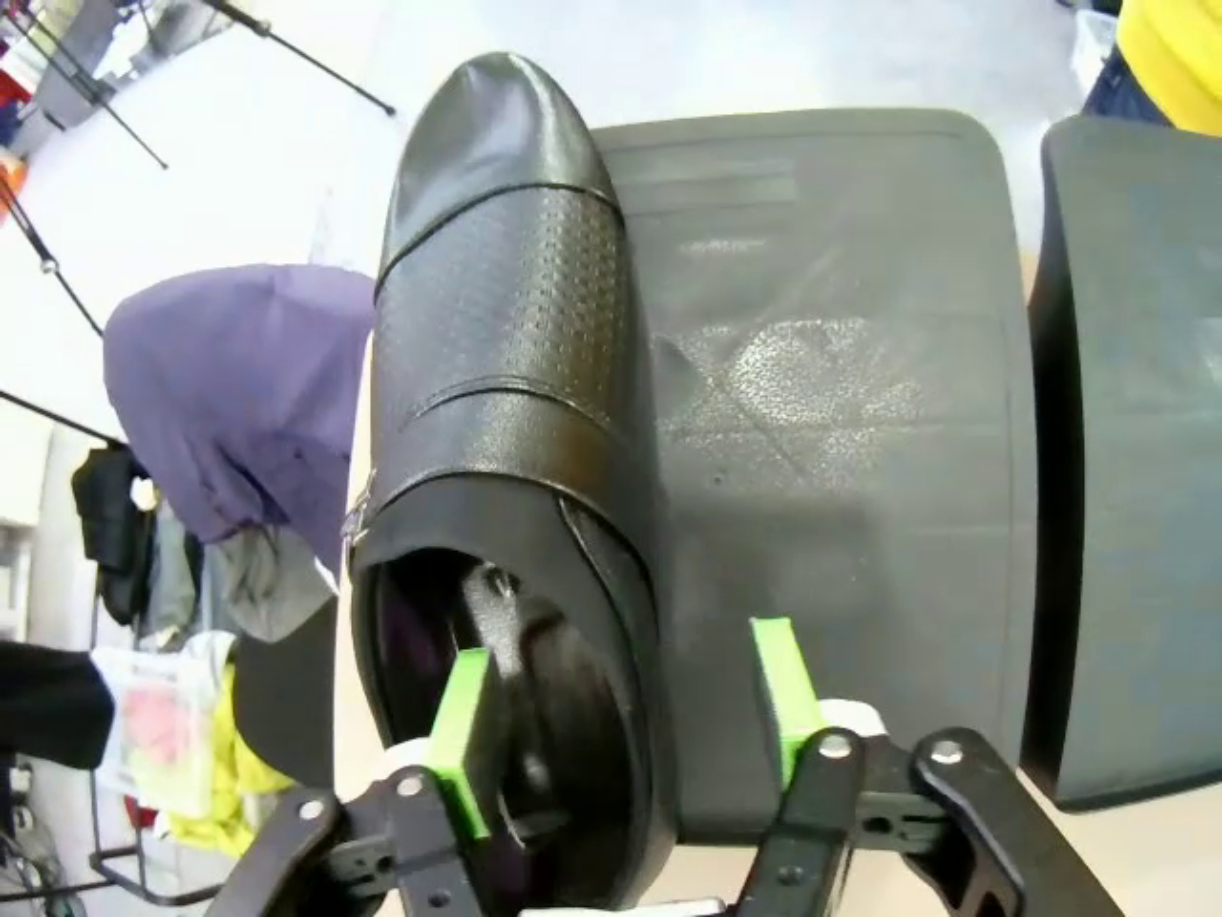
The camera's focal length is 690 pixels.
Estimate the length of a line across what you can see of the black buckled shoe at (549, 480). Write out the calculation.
True size ≈ 7.0 cm
Endpoints: (367, 490), (657, 475)
Apparent size = sqrt((657 - 367)^2 + (490 - 475)^2) = 290 px
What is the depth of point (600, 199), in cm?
18.9
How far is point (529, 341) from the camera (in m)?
0.16
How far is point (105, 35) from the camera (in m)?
2.13
